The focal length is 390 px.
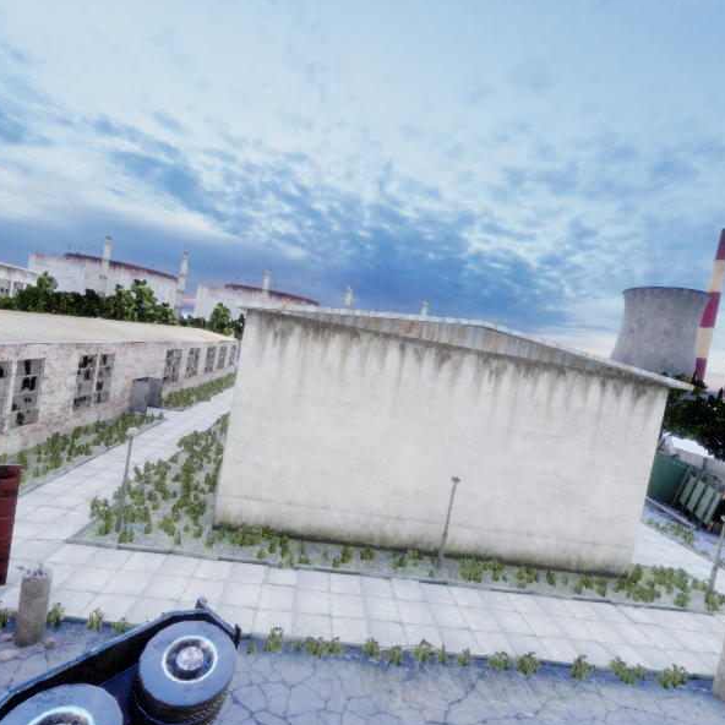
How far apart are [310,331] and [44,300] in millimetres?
42980

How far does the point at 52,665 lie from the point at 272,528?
7.02m

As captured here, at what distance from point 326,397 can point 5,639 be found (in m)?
9.70

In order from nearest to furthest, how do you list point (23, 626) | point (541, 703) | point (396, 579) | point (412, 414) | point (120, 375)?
point (23, 626)
point (541, 703)
point (396, 579)
point (412, 414)
point (120, 375)

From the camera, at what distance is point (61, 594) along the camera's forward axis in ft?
31.5

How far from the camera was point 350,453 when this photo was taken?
14246mm

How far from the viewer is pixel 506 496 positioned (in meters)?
15.0

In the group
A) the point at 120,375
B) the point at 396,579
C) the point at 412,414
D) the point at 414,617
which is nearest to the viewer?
the point at 414,617

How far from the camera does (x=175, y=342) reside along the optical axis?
34.3m

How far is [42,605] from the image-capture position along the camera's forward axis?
8125 mm

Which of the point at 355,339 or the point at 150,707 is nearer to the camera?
the point at 150,707

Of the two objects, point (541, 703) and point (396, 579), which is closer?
point (541, 703)

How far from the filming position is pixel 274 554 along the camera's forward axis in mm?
13052

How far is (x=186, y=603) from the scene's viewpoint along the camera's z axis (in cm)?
1006

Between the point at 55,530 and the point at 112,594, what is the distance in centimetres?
389

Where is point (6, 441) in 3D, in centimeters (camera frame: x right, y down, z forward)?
(-1518, 341, 1657)

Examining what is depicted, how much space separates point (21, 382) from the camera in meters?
28.6

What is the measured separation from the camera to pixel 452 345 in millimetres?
14437

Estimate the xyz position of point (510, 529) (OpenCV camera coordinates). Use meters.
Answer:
(5.70, 6.50, 15.09)

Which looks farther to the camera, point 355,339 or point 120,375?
point 120,375

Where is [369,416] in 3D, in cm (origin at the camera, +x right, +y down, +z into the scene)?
(24, 202, 1425)

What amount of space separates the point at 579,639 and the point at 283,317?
534 inches

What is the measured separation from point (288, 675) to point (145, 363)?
1019 inches
